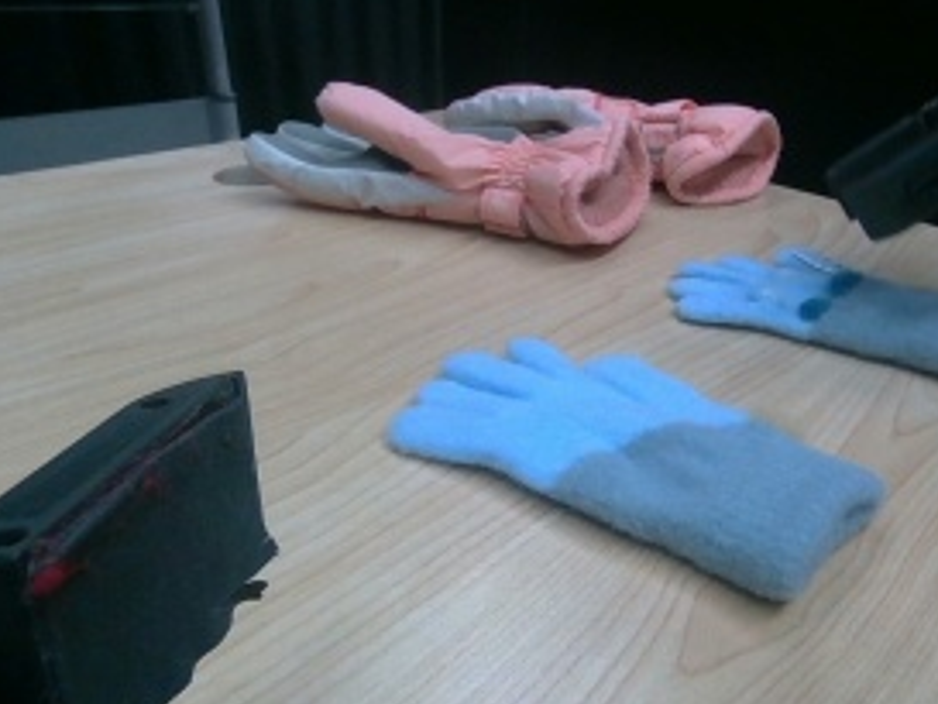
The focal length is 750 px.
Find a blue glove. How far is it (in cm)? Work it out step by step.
Location: (596, 430)
Edge pixels: (440, 372), (847, 537)
Apparent size = √((847 - 440)² + (537 - 372)²) = 439 px
Real size ≈ 13.5 cm
Distance from the camera = focal length × real size / apparent size = 750 × 13.5 / 439 = 23.1 cm
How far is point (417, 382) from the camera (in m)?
0.254
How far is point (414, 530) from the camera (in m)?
0.192
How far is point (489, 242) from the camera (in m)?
0.374
